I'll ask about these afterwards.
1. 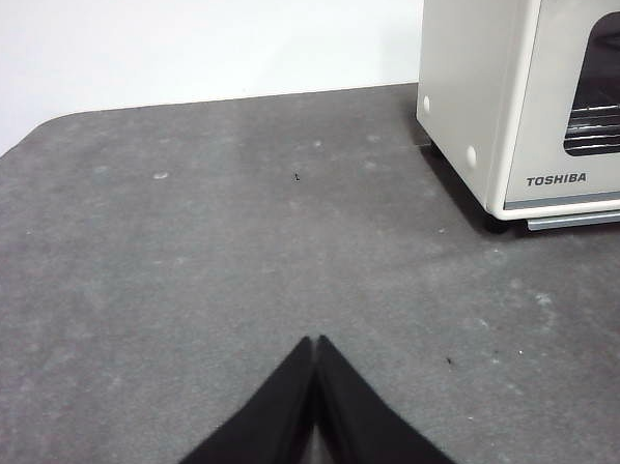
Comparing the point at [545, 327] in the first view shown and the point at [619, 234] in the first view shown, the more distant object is the point at [619, 234] in the first view shown.
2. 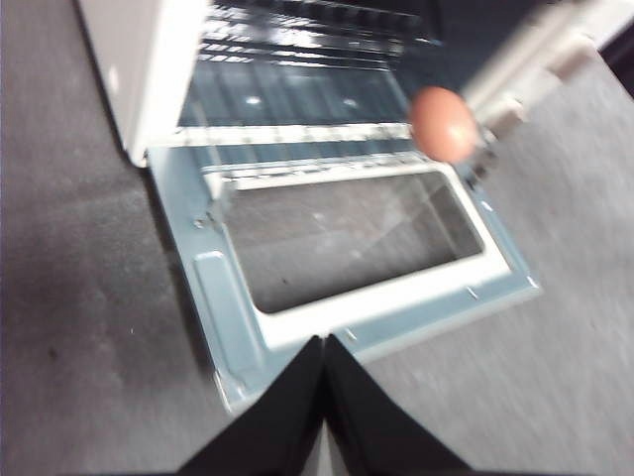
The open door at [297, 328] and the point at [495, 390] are 20 centimetres apart.
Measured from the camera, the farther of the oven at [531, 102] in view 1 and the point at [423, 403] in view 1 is the oven at [531, 102] in view 1.
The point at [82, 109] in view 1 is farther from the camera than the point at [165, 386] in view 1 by 43 centimetres.
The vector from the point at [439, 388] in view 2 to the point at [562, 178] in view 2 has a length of 38 centimetres.
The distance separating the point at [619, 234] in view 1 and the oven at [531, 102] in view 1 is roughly 14 centimetres.
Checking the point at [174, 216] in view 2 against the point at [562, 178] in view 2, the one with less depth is the point at [174, 216] in view 2.
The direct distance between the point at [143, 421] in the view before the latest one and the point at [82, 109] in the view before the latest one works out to 58 centimetres.
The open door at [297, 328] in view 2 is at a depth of 27 centimetres.
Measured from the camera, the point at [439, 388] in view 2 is 35 centimetres away.
